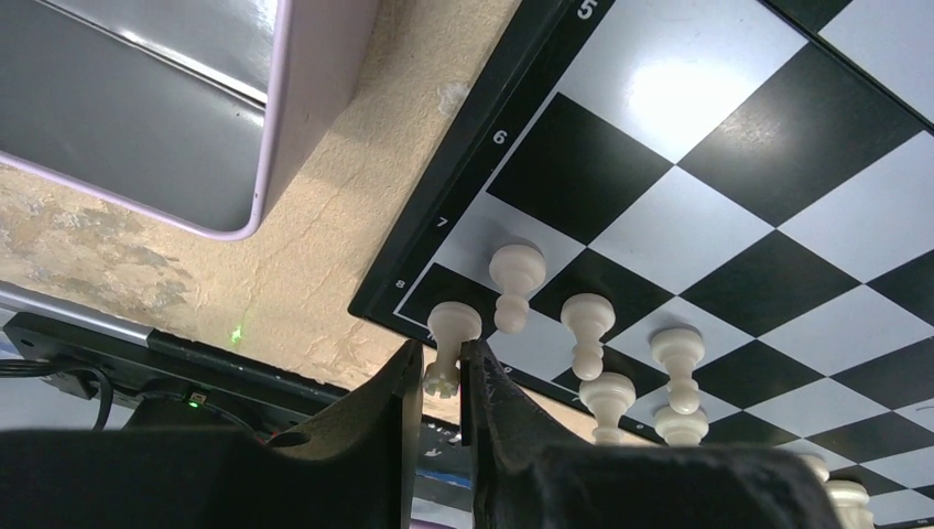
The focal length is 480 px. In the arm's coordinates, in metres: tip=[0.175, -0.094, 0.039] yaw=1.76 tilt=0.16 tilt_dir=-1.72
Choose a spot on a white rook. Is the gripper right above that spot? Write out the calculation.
White rook: at (452, 324)
Where the gripper would land: (449, 349)
Offset right in the picture ≈ 0.000 m
Offset up in the picture ≈ 0.006 m
Picture right, in the arm's axes = (cos(yaw), sin(yaw)) = (cos(1.76), sin(1.76)) = (-0.188, 0.982)
Picture up, in the arm's axes = (-sin(yaw), cos(yaw)) = (-0.982, -0.188)
Move = offset right × picture right + offset up × picture up = 0.000 × (-0.188, 0.982) + 0.006 × (-0.982, -0.188) = (-0.006, -0.001) m
New position = tip + move = (0.175, -0.094) + (-0.006, -0.001) = (0.169, -0.095) m
Length of the move = √((-0.006)² + (-0.001)²) = 0.006 m
Lined up (within 0.02 m)? 0.006 < 0.02, so yes
